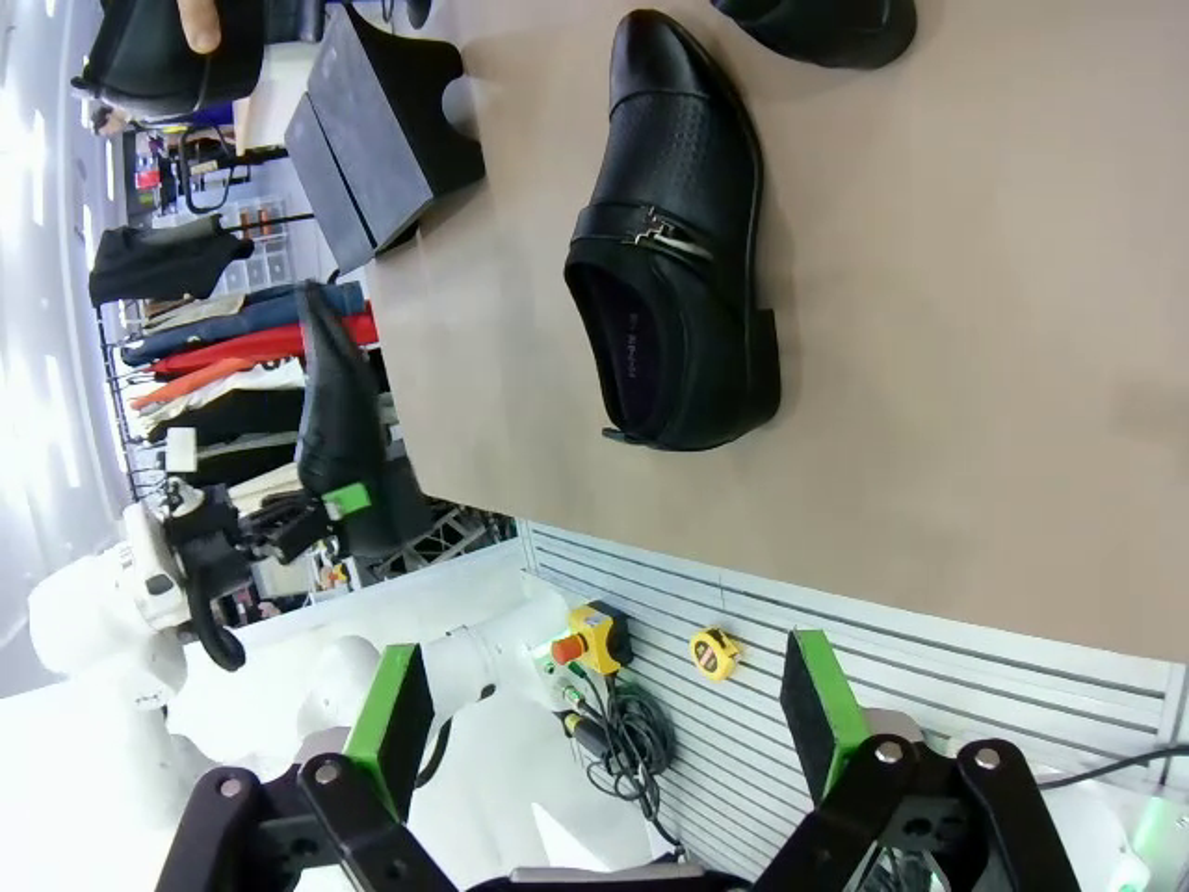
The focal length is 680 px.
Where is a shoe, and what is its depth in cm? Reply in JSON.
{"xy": [662, 246], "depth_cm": 33.9}
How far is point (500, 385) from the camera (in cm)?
72.7
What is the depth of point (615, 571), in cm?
91.9
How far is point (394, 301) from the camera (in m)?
0.98
